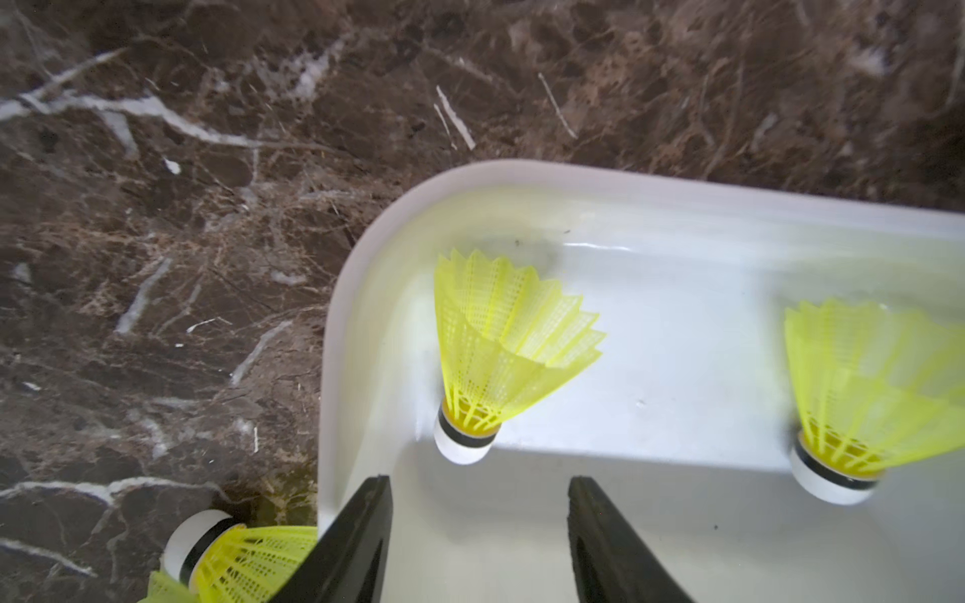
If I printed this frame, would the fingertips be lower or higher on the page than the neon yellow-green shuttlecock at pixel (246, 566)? higher
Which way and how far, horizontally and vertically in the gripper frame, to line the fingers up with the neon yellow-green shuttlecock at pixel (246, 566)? left by 0.097 m; down by 0.068 m
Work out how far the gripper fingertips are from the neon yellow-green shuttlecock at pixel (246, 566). 0.120 m
